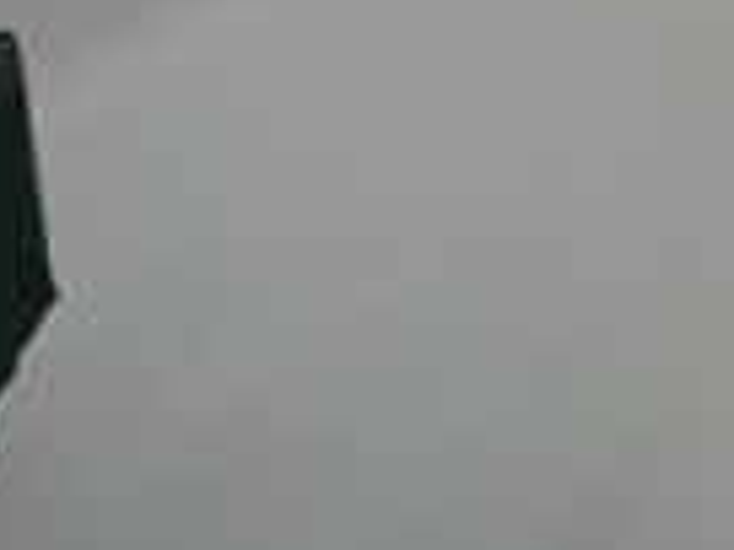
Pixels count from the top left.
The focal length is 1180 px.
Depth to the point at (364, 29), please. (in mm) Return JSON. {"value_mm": 269}
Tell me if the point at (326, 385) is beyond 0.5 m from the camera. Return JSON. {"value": false}
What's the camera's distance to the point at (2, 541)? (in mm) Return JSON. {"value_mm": 185}
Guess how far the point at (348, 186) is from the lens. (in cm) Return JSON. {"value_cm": 23.8}
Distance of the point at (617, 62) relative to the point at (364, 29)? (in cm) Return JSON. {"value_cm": 6.0}
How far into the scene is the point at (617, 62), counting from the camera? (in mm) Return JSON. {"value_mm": 270}
